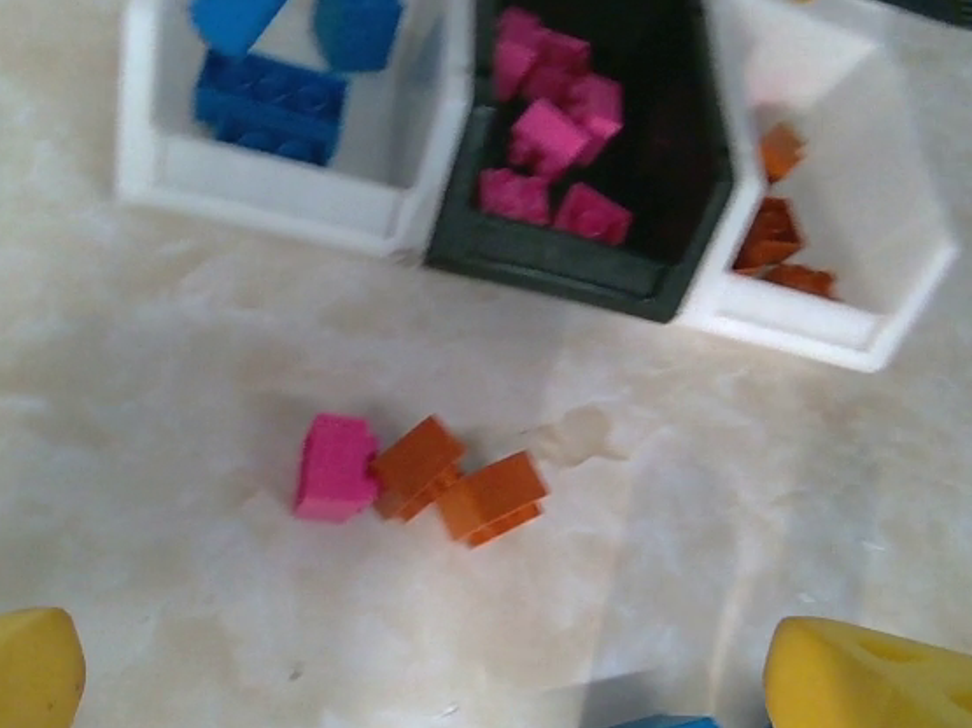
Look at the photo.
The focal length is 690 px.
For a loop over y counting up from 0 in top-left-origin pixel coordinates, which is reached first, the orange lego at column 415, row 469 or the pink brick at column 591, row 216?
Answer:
the pink brick
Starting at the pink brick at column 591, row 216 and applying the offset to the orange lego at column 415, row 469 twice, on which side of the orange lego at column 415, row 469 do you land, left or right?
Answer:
left
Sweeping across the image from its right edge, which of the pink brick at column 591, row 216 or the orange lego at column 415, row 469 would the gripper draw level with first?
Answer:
the pink brick
